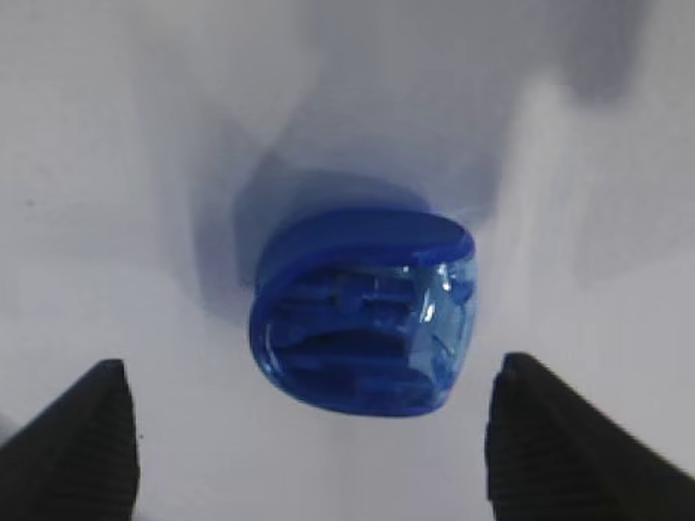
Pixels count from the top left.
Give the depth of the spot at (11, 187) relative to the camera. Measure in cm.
13.1 cm
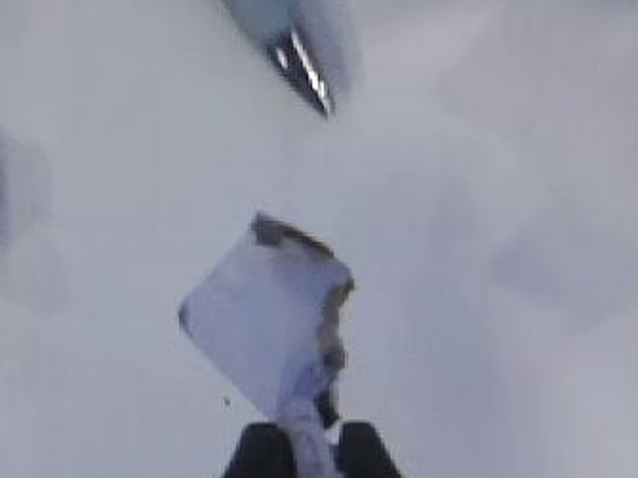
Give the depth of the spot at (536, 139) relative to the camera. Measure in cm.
17.1 cm
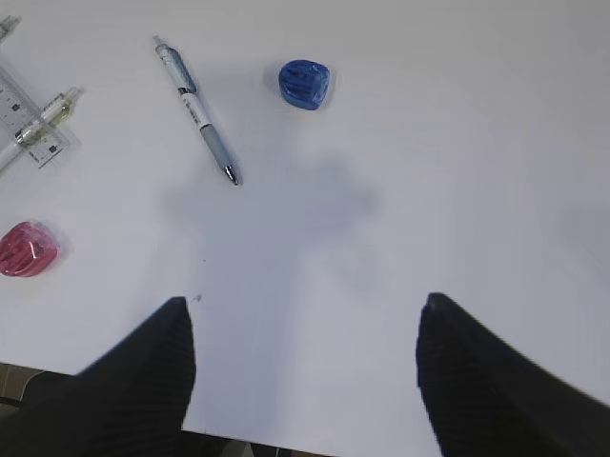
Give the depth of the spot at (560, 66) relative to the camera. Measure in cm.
40.0 cm
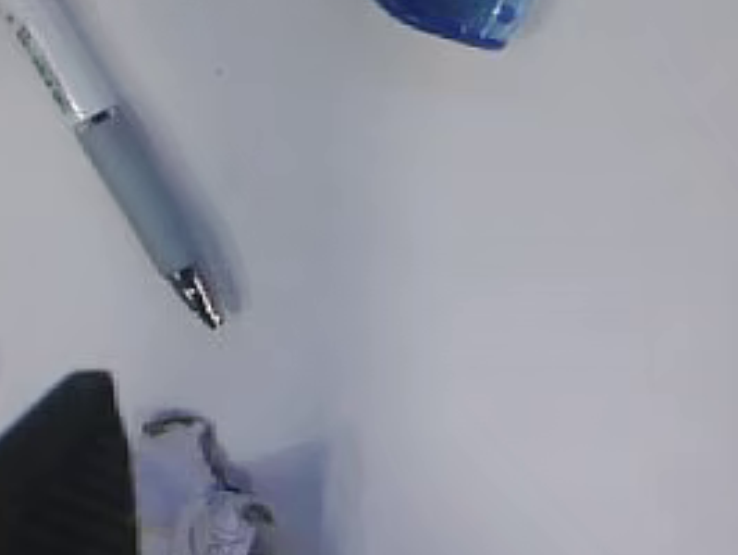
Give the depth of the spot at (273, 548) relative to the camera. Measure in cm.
32.7 cm
